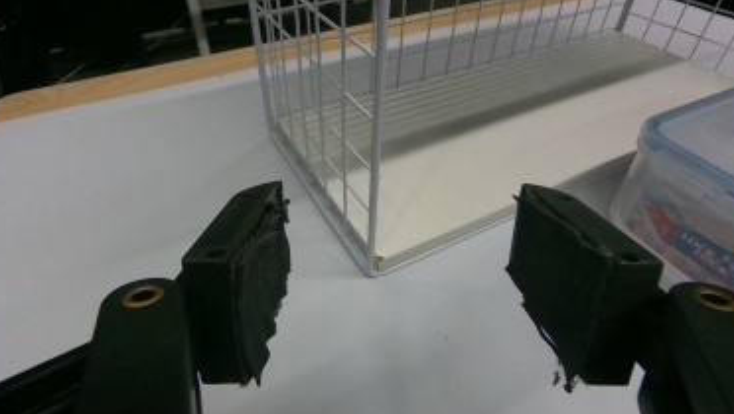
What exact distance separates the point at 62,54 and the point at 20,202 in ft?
5.554

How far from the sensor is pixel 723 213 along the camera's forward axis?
8.02 inches

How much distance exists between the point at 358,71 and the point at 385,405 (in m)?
0.306

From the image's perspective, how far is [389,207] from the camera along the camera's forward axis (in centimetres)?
25.7

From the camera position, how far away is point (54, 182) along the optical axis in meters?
0.293

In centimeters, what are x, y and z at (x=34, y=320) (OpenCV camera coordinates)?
(-17.0, 5.8, 21.6)

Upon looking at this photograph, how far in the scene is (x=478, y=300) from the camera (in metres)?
0.228

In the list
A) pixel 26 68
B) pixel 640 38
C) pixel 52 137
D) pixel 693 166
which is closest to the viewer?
pixel 693 166

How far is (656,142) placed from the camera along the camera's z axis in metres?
0.222

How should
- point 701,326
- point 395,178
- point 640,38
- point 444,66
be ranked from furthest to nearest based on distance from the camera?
point 640,38 → point 444,66 → point 395,178 → point 701,326

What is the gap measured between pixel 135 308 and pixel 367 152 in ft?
0.785

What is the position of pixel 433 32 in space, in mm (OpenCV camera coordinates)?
(75, -198, 482)

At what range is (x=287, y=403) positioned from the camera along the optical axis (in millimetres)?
189

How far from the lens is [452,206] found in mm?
261

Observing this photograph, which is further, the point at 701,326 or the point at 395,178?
the point at 395,178

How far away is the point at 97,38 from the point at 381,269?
171.6cm

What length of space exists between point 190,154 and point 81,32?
159.0 centimetres

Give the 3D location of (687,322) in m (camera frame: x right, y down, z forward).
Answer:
(0.046, 0.017, 0.062)

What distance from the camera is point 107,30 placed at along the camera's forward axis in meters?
1.467

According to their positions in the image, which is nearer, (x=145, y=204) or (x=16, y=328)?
(x=16, y=328)

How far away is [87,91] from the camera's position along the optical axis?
0.420 meters

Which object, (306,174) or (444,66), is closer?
(306,174)

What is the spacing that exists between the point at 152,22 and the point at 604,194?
6.010 ft
